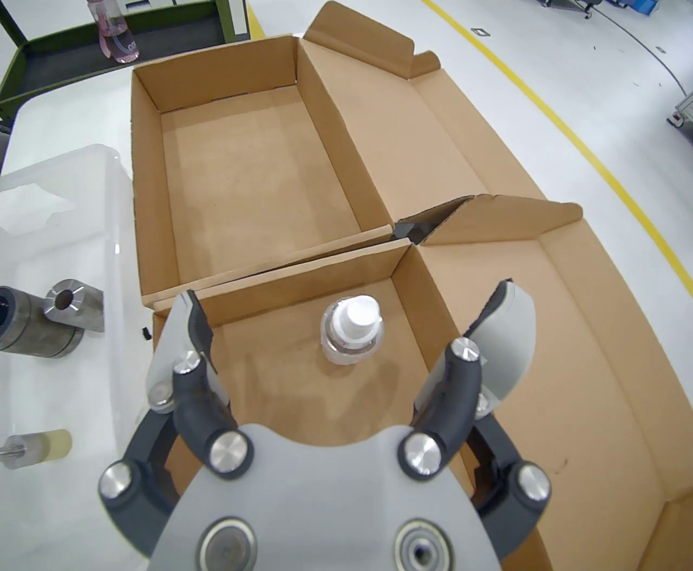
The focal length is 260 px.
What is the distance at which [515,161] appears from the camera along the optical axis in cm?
35.0

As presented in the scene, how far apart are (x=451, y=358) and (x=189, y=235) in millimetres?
297

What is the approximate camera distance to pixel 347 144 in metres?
0.27

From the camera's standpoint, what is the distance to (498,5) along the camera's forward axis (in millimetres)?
1914

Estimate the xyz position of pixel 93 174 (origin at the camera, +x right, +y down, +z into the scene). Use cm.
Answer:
(-22.5, -9.2, 22.6)

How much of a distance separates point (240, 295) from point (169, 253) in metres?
0.12

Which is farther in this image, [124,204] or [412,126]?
[412,126]

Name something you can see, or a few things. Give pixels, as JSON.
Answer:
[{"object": "clear bin", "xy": [64, 178]}]

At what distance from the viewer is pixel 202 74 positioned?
33.1cm

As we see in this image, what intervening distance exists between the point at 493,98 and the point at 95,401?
1.90 metres

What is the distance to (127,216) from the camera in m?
0.20

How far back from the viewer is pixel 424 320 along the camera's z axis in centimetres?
23.0

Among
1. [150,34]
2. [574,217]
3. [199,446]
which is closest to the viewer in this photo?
[199,446]

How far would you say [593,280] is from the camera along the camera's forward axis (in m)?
0.28

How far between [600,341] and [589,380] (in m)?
0.07

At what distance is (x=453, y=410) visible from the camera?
2.71 inches

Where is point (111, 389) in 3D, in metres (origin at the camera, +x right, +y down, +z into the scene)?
(-0.134, 0.068, 0.146)

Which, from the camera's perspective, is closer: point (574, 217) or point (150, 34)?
point (574, 217)
